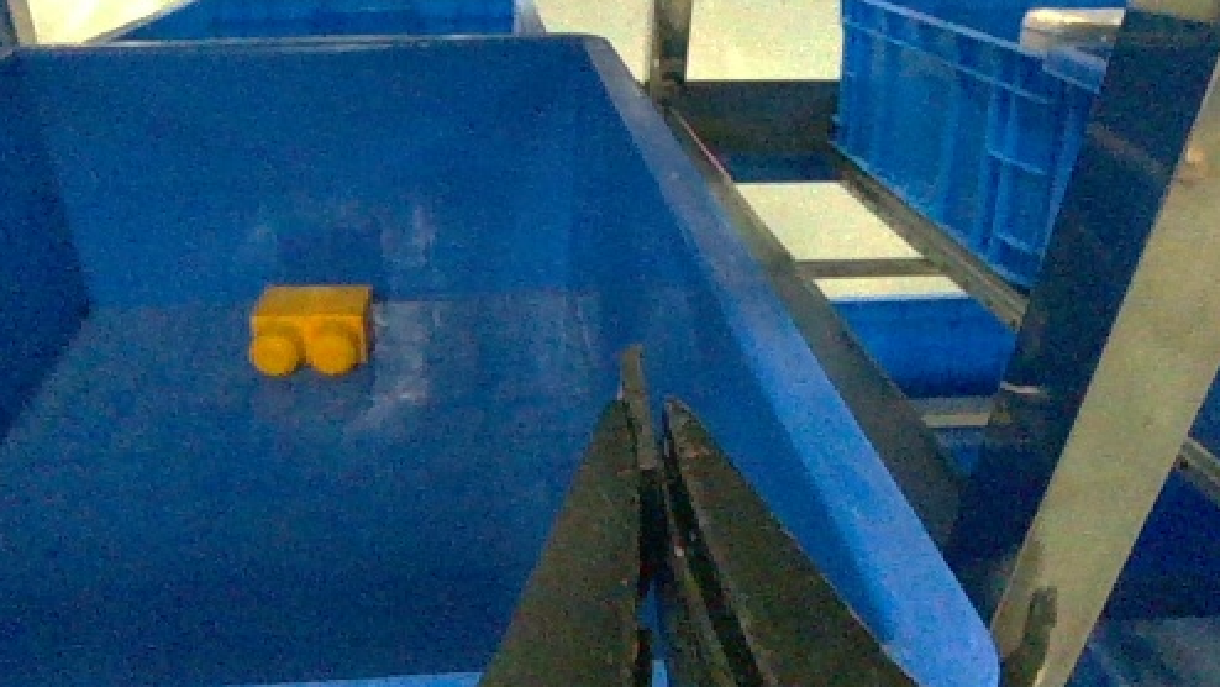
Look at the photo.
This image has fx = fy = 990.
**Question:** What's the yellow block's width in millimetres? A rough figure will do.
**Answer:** 67 mm

